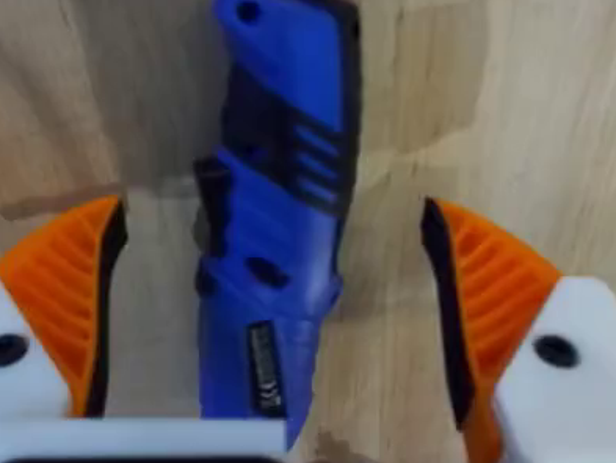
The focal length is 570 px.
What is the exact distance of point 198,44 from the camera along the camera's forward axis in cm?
18.3

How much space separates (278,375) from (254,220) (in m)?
0.067

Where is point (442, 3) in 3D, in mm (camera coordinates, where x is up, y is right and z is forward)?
(81, 48, 203)

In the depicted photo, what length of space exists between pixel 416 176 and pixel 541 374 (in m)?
0.111

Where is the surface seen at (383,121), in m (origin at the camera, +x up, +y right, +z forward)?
(0.042, 0.029, 0.221)

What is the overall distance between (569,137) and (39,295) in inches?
8.66

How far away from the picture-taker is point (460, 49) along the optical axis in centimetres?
21.4

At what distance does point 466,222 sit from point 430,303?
0.343ft

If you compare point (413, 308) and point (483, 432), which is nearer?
point (483, 432)

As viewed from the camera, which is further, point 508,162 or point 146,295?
point 508,162

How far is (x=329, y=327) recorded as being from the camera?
271 mm

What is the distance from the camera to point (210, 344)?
0.221 m

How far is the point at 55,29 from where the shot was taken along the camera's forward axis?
0.549 ft

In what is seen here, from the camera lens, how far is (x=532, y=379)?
14.5 centimetres

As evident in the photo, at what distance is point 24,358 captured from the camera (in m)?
0.145

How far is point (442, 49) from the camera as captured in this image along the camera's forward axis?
0.697 ft

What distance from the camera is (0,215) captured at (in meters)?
0.193

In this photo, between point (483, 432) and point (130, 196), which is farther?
point (130, 196)

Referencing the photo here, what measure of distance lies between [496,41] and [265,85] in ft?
0.338

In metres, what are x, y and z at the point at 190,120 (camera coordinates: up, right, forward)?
(0.039, -0.041, 0.196)

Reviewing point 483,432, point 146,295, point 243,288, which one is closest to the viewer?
point 483,432

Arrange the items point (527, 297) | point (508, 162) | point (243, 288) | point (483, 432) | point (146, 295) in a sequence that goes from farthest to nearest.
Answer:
point (508, 162)
point (146, 295)
point (243, 288)
point (527, 297)
point (483, 432)

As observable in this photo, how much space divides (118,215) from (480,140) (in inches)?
5.81
